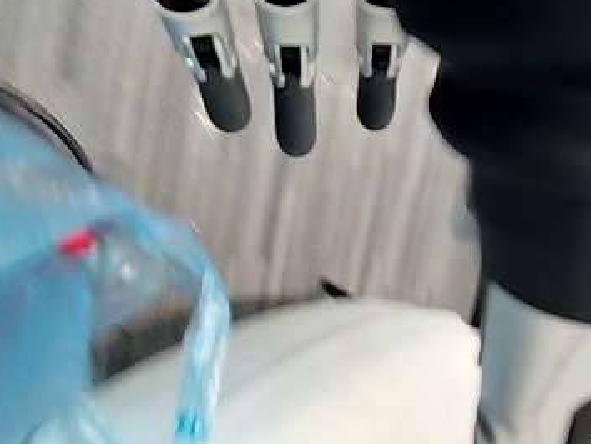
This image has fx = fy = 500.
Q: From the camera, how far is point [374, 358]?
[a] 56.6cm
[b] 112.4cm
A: [a]
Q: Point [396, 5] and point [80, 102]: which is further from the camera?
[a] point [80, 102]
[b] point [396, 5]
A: [a]
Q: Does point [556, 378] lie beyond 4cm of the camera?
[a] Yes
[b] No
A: [a]
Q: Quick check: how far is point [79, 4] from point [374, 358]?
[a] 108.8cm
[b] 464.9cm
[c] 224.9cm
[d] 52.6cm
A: [d]
